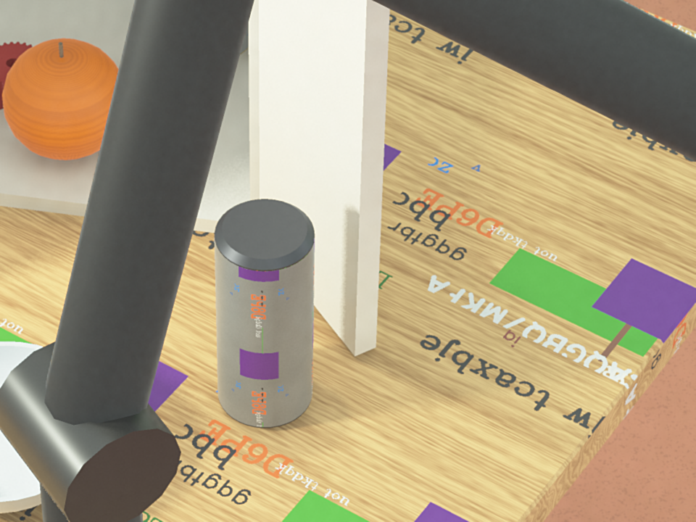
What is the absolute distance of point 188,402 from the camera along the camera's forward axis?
1507 mm

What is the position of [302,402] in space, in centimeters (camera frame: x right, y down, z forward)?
(-2.5, 7.9, 149.0)

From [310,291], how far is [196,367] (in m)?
0.120

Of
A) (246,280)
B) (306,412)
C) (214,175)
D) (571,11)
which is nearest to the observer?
(571,11)

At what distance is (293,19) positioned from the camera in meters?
1.431

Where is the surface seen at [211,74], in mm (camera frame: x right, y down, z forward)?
(-57, -77, 1114)

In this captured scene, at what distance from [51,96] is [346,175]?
0.223 metres

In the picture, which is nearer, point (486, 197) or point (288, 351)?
point (288, 351)

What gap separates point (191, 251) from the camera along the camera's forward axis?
1.590 meters

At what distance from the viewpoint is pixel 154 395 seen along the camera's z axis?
151.0 cm

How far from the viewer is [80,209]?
160.4 cm

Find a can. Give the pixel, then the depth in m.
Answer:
[264, 312], 1.422 m

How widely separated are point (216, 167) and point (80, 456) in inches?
17.10

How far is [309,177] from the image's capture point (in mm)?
1492

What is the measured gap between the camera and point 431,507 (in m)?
1.458

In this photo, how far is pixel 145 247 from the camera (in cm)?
116.4

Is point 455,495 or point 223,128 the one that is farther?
point 223,128

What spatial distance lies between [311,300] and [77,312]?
266 millimetres
